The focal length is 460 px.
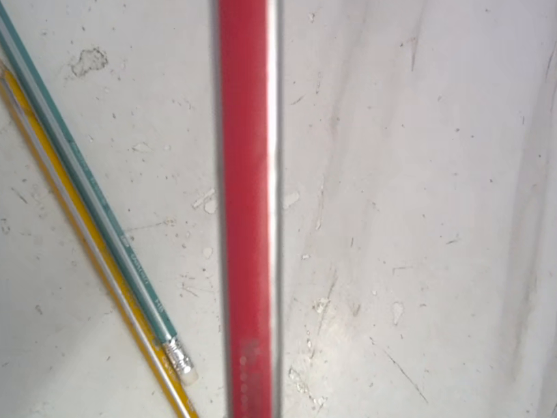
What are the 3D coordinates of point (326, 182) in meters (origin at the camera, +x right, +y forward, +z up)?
(0.022, 0.218, 0.011)

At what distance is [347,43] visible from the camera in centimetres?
23.1

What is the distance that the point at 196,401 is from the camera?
184mm

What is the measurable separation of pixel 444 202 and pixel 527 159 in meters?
0.062

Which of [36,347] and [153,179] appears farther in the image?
[153,179]

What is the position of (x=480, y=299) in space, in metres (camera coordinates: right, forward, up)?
(0.105, 0.240, -0.045)

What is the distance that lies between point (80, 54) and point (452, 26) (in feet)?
0.612

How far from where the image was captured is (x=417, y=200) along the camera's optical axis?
234mm

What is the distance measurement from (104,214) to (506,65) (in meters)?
0.225

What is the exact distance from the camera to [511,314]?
0.806 ft

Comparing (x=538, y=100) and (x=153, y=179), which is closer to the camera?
(x=153, y=179)

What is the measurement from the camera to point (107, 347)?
175 mm

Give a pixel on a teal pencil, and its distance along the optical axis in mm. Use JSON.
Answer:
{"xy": [59, 133], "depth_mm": 175}

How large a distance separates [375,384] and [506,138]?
0.145 m

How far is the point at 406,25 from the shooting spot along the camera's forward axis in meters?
0.244

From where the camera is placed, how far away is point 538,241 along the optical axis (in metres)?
0.258

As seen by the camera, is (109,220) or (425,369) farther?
(425,369)

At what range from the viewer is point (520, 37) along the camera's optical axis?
0.889ft

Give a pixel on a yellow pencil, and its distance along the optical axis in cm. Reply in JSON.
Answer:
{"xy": [93, 255], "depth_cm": 17.6}

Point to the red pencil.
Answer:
(246, 161)
